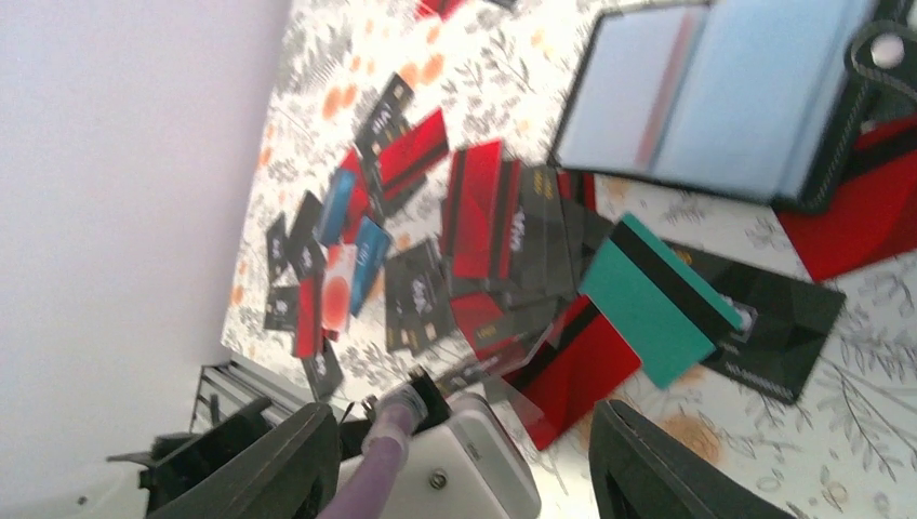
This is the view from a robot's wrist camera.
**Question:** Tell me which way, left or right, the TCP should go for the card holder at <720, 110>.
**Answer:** right

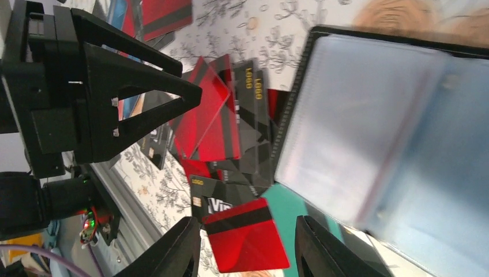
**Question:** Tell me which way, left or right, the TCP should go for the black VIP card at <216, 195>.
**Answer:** left

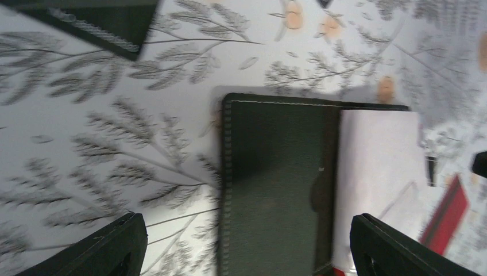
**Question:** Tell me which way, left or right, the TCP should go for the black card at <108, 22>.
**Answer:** left

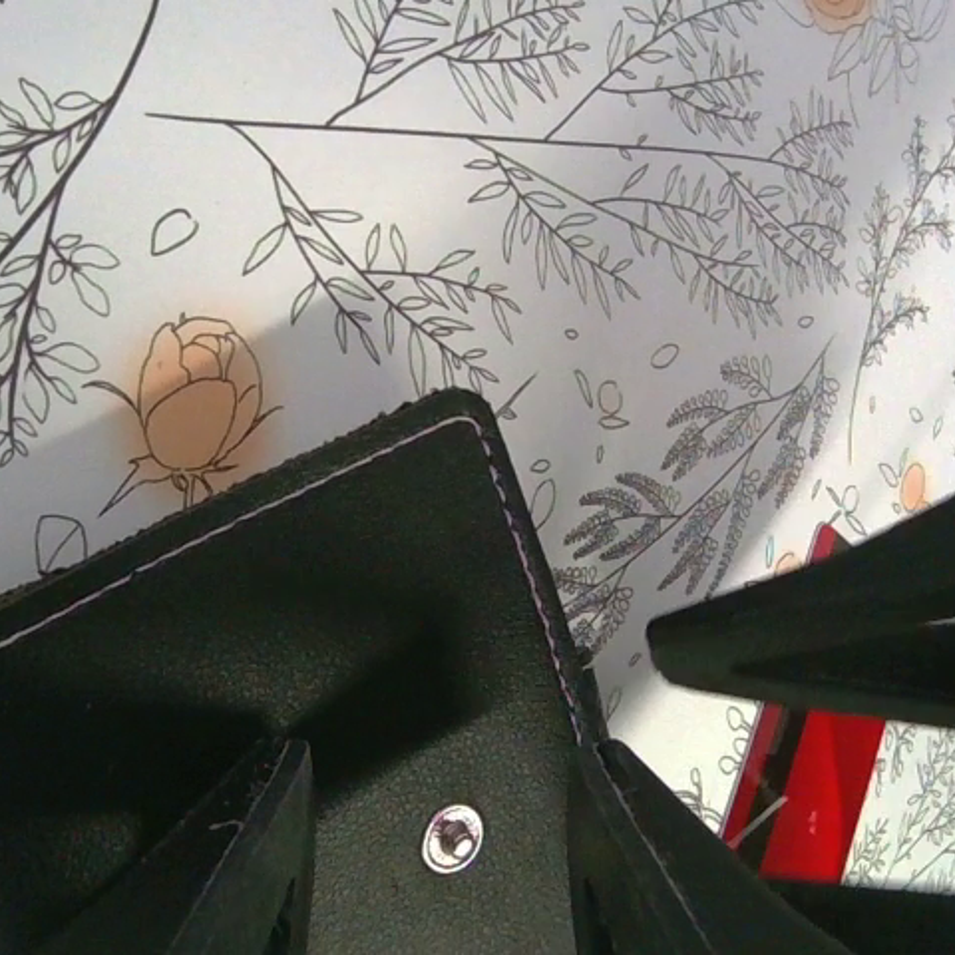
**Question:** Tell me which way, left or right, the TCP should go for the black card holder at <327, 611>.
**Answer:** left

